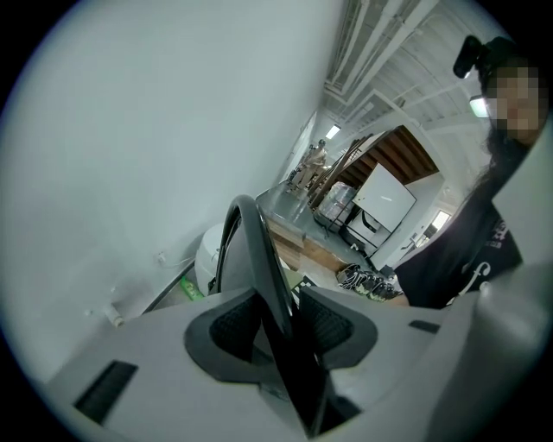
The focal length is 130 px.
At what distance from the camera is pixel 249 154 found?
978mm

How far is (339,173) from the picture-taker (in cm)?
345.1

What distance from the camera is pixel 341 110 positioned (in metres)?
2.171

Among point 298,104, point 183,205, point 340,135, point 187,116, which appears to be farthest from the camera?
point 340,135

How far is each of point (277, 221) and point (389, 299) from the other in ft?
9.253

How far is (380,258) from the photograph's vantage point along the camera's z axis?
2.371 metres

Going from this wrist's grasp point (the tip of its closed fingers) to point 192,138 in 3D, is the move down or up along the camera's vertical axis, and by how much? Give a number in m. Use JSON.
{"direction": "up", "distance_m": 0.388}

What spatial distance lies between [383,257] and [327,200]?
1831 mm

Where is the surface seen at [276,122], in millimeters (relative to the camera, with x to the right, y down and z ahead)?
(-22, -946, 1032)

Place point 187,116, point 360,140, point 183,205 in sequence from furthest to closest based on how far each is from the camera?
1. point 360,140
2. point 183,205
3. point 187,116

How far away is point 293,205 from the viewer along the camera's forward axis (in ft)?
10.671

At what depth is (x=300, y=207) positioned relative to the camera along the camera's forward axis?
3.380 meters

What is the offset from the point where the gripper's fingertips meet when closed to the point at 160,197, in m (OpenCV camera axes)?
(-0.475, -0.157, 0.295)

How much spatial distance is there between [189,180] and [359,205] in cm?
268.1

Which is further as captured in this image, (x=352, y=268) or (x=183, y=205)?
(x=352, y=268)

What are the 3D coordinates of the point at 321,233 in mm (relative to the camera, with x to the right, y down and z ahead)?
(894, 213, 2593)

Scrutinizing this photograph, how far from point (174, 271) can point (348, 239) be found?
3265mm

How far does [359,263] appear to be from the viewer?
7.617ft

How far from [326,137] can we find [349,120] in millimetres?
2114

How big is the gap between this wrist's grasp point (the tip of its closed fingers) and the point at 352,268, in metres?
2.291

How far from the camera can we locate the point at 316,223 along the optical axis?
3001mm

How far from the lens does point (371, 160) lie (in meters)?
2.464

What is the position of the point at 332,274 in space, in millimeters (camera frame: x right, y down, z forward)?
(950, 902, 2115)

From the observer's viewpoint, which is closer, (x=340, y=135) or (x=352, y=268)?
(x=352, y=268)

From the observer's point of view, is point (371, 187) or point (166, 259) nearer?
point (166, 259)

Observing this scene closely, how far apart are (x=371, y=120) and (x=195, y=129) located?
3.287 meters

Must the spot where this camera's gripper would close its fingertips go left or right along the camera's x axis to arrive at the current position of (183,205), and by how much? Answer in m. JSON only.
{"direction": "left", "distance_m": 0.491}
